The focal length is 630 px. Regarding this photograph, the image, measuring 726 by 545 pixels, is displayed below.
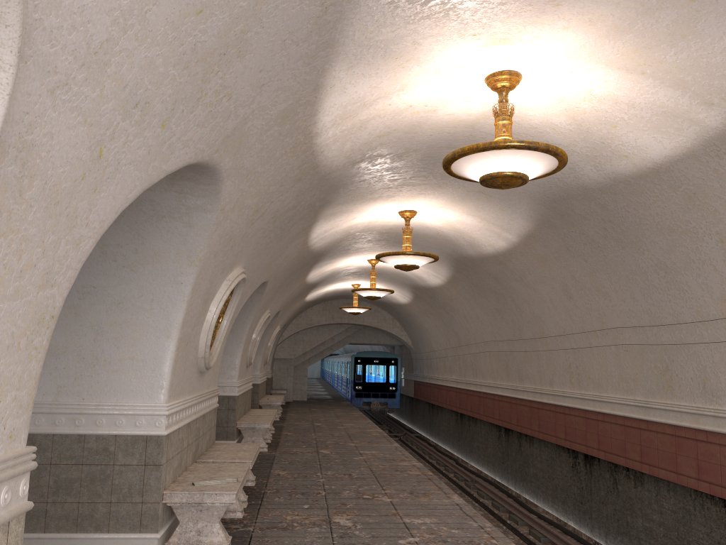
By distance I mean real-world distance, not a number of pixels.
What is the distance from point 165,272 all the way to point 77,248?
8.17ft

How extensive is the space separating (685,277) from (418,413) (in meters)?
18.3

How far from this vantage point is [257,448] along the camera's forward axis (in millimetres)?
7993

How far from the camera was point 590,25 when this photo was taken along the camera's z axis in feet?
14.5

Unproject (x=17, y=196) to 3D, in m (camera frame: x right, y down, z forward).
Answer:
(-1.15, -0.25, 2.09)

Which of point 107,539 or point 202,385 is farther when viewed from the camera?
point 202,385

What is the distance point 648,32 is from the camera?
172 inches

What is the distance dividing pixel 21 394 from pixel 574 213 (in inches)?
263

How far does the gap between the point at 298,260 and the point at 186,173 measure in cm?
672

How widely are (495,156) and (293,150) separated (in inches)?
65.2

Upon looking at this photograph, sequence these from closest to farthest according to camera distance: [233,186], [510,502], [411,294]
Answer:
1. [233,186]
2. [510,502]
3. [411,294]

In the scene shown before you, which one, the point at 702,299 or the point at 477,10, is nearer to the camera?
the point at 477,10

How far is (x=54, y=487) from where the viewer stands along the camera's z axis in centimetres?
511

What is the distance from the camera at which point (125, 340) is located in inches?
209

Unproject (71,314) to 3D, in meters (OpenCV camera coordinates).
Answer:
(-2.43, 0.35, 5.24)

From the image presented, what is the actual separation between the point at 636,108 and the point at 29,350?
490cm

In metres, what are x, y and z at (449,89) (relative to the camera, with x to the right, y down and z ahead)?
(0.74, -1.58, 5.42)

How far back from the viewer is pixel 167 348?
17.5 feet

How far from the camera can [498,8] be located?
165 inches

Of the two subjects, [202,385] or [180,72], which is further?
[202,385]

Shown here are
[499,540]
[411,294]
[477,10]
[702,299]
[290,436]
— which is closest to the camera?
[477,10]

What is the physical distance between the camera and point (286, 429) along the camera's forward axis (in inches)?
584

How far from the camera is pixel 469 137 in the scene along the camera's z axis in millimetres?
6688
